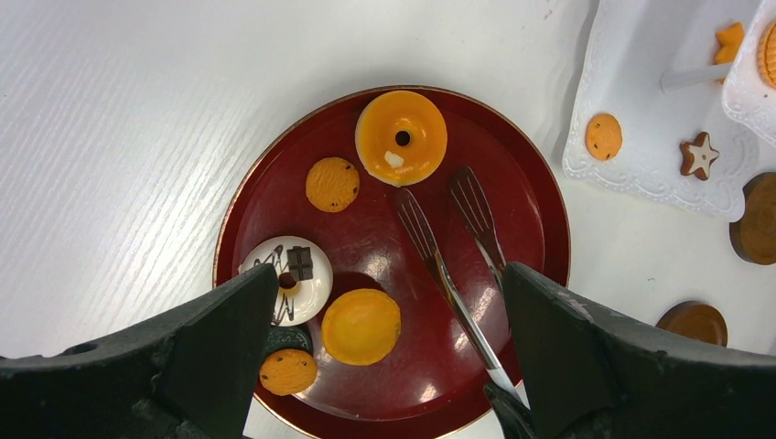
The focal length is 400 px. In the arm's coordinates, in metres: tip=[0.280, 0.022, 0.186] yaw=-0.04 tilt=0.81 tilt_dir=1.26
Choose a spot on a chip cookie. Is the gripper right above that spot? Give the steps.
Chip cookie: at (332, 184)
Spot straight below the gripper: (331, 220)
Error right in the picture ≈ 0.000 m
Error up in the picture ≈ 0.029 m
Picture right, in the arm's axes = (cos(yaw), sin(yaw)) = (cos(-0.04), sin(-0.04)) = (0.999, -0.040)
Picture up, in the arm's axes = (-sin(yaw), cos(yaw)) = (0.040, 0.999)
Move = error right × picture right + error up × picture up = 0.000 × (0.999, -0.040) + 0.029 × (0.040, 0.999) = (0.001, 0.029) m
New position = tip + move = (0.280, 0.022) + (0.001, 0.029) = (0.281, 0.051) m
Length of the move = √(0.001² + 0.029²) = 0.029 m
Lined up (within 0.02 m)? 0.029 ≥ 0.02, so no
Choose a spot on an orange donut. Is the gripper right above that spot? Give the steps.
Orange donut: at (401, 137)
Spot straight below the gripper: (331, 220)
Error right in the picture ≈ 0.050 m
Error up in the picture ≈ 0.063 m
Picture right, in the arm's axes = (cos(yaw), sin(yaw)) = (cos(-0.04), sin(-0.04)) = (0.999, -0.040)
Picture up, in the arm's axes = (-sin(yaw), cos(yaw)) = (0.040, 0.999)
Move = error right × picture right + error up × picture up = 0.050 × (0.999, -0.040) + 0.063 × (0.040, 0.999) = (0.052, 0.061) m
New position = tip + move = (0.280, 0.022) + (0.052, 0.061) = (0.332, 0.083) m
Length of the move = √(0.052² + 0.061²) = 0.080 m
Lined up (within 0.02 m)? 0.080 ≥ 0.02, so no
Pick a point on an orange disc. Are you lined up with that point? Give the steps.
Orange disc: at (361, 326)
Spot straight below the gripper: (331, 220)
Error right in the picture ≈ 0.017 m
Error up in the picture ≈ -0.080 m
Picture right, in the arm's axes = (cos(yaw), sin(yaw)) = (cos(-0.04), sin(-0.04)) = (0.999, -0.040)
Picture up, in the arm's axes = (-sin(yaw), cos(yaw)) = (0.040, 0.999)
Move = error right × picture right + error up × picture up = 0.017 × (0.999, -0.040) + (-0.080) × (0.040, 0.999) = (0.014, -0.081) m
New position = tip + move = (0.280, 0.022) + (0.014, -0.081) = (0.294, -0.059) m
Length of the move = √(0.014² + (-0.081)²) = 0.082 m
Lined up (within 0.02 m)? 0.082 ≥ 0.02, so no
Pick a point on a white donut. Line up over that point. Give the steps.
White donut: at (293, 274)
Spot straight below the gripper: (331, 220)
Error right in the picture ≈ -0.032 m
Error up in the picture ≈ -0.034 m
Picture right, in the arm's axes = (cos(yaw), sin(yaw)) = (cos(-0.04), sin(-0.04)) = (0.999, -0.040)
Picture up, in the arm's axes = (-sin(yaw), cos(yaw)) = (0.040, 0.999)
Move = error right × picture right + error up × picture up = -0.032 × (0.999, -0.040) + (-0.034) × (0.040, 0.999) = (-0.033, -0.033) m
New position = tip + move = (0.280, 0.022) + (-0.033, -0.033) = (0.247, -0.011) m
Length of the move = √((-0.033)² + (-0.033)²) = 0.047 m
Lined up to begin with (within 0.02 m)? 0.047 ≥ 0.02, so no
